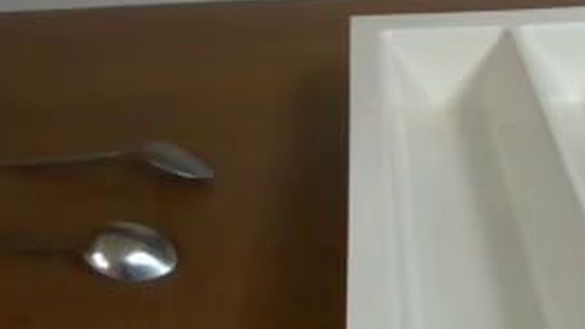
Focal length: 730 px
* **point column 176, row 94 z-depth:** 47.7 cm
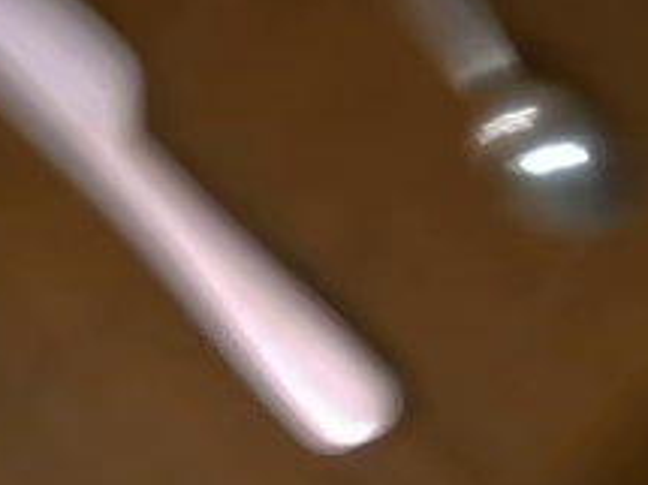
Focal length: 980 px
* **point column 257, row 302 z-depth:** 24.7 cm
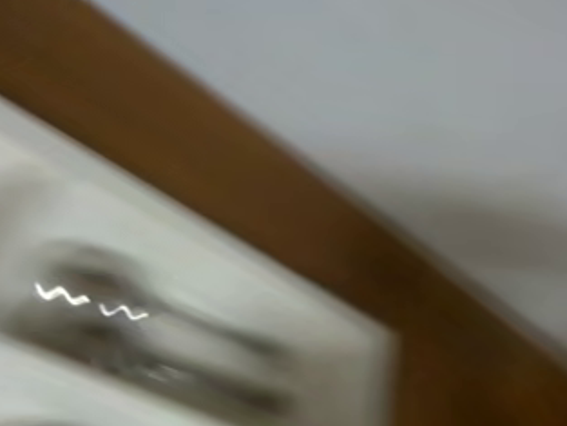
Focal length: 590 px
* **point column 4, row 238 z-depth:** 32.6 cm
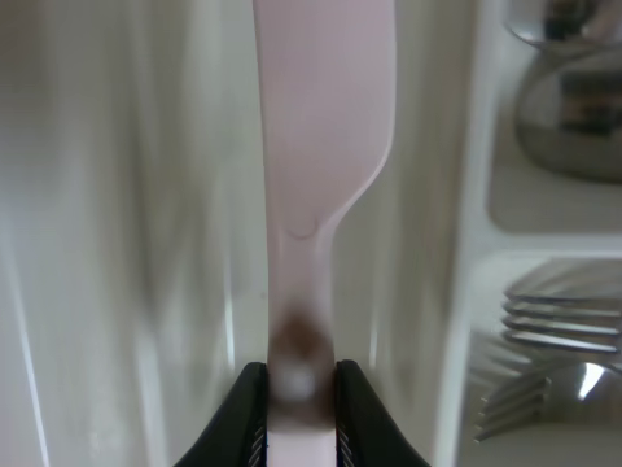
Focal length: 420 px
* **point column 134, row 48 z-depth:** 13.6 cm
